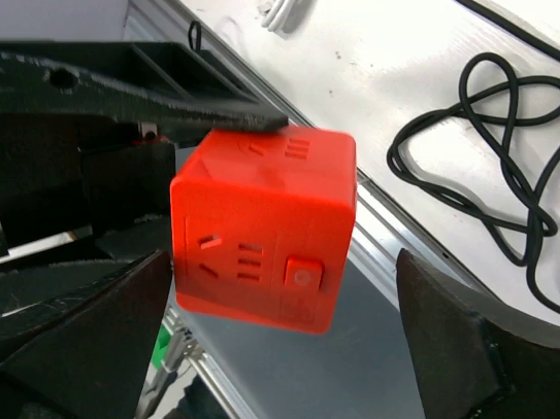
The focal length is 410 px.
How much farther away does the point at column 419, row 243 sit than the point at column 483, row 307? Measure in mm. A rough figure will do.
349

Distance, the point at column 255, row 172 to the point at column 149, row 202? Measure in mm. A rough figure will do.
114

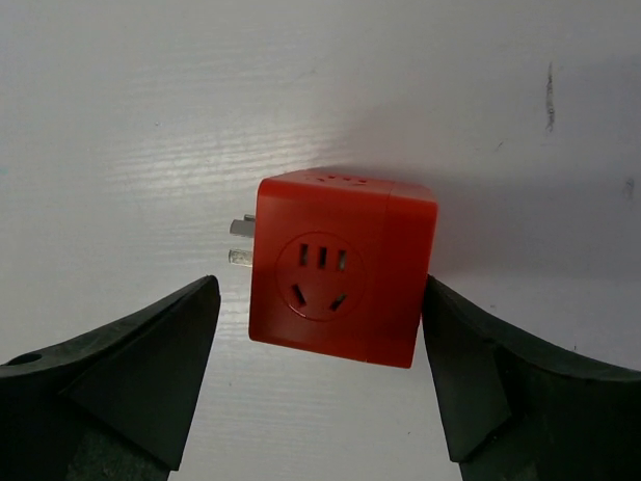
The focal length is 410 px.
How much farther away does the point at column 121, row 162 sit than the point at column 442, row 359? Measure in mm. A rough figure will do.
84

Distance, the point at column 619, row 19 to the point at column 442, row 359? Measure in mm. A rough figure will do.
142

